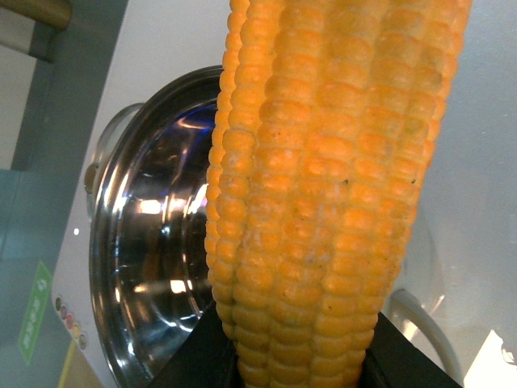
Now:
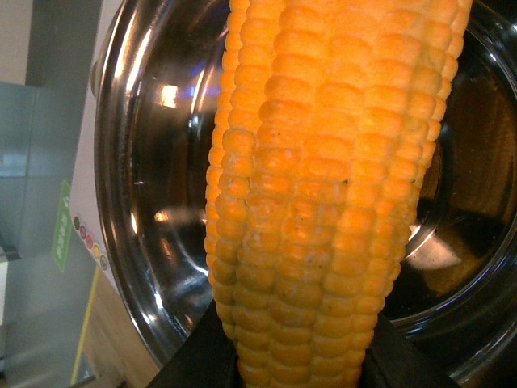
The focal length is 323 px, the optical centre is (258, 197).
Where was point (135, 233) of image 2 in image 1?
[118, 302]
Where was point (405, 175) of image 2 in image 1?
moved
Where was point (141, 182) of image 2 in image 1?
[124, 265]
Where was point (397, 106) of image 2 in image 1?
moved
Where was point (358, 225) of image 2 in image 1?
moved
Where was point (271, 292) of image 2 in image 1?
moved
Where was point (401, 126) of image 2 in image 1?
moved
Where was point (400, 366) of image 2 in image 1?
on the gripper
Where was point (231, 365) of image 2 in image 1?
on the gripper
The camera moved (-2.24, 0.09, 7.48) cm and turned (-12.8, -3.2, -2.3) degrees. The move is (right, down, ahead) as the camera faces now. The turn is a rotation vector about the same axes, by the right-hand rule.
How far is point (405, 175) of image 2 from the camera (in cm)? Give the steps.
Same point in image 1: it moved, so can't triangulate
Depth by eye: about 5.9 cm
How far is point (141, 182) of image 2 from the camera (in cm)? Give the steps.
Same point in image 1: (124, 265)
Lens distortion: small
Corrected for the turn = (124, 265) rotated by (12.8, 3.2, 2.3) degrees = (146, 186)
Shift in x = 146 - 141 = 5 px, too small to triangulate
Depth by eye: about 18.0 cm
